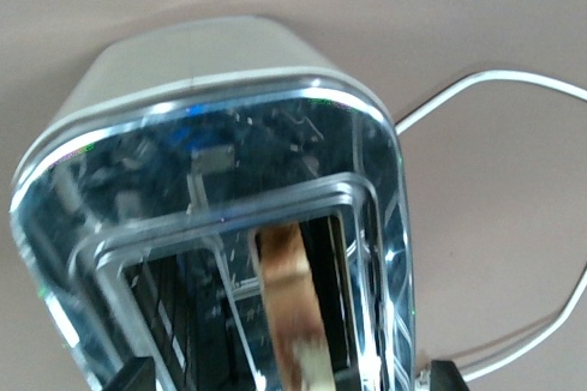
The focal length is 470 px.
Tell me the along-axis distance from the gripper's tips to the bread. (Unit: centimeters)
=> 2.9 centimetres
